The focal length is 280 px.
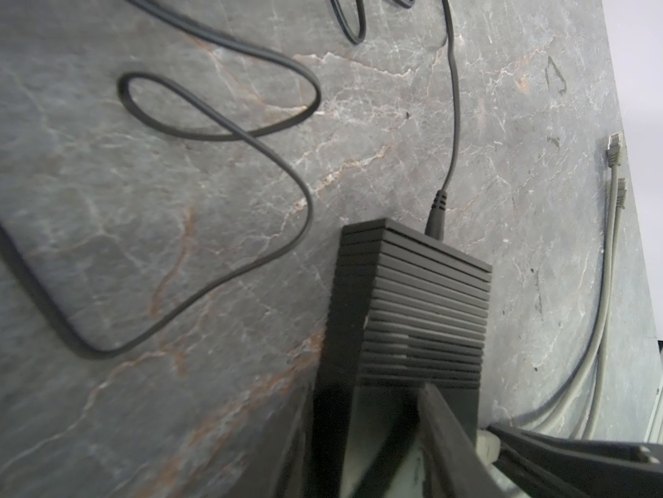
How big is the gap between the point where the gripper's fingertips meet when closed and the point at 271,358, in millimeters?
33

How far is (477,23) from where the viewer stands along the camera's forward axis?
179 millimetres

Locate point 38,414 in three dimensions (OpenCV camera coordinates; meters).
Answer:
(-0.067, 0.036, 0.073)

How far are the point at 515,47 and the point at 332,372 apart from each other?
26.1 cm

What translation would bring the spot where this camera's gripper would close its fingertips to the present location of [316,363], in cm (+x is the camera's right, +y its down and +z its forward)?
(-1.4, -1.0, 1.2)

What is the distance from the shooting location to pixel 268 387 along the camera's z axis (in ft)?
0.32

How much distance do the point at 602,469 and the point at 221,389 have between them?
0.14m

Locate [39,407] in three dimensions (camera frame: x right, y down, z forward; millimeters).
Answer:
(-67, 34, 73)

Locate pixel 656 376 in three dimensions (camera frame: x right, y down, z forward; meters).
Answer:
(0.475, 0.175, 0.364)

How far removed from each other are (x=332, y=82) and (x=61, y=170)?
0.09 meters

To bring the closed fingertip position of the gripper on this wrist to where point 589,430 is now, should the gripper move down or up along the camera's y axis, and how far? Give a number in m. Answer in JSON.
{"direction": "down", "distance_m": 0.098}

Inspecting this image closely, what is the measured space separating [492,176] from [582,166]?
178 millimetres

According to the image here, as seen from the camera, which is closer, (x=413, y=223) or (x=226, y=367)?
(x=226, y=367)

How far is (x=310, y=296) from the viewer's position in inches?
4.22

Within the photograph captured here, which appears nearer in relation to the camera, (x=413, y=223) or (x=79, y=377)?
(x=79, y=377)

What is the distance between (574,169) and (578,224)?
5.1cm

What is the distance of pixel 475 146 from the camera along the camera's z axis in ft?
0.55

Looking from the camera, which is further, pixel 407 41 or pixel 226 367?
pixel 407 41

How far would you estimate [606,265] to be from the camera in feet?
0.91

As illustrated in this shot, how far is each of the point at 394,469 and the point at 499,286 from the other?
13.0 centimetres

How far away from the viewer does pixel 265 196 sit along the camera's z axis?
0.10m

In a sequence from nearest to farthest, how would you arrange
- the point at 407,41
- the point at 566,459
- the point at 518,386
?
1. the point at 566,459
2. the point at 407,41
3. the point at 518,386

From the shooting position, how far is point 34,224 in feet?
0.24

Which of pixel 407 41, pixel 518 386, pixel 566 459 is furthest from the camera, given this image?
pixel 518 386

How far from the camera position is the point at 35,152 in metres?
0.07

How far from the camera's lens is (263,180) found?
101 millimetres

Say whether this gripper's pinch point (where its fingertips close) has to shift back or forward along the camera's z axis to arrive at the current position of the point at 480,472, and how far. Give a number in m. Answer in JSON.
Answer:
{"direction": "back", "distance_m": 0.032}
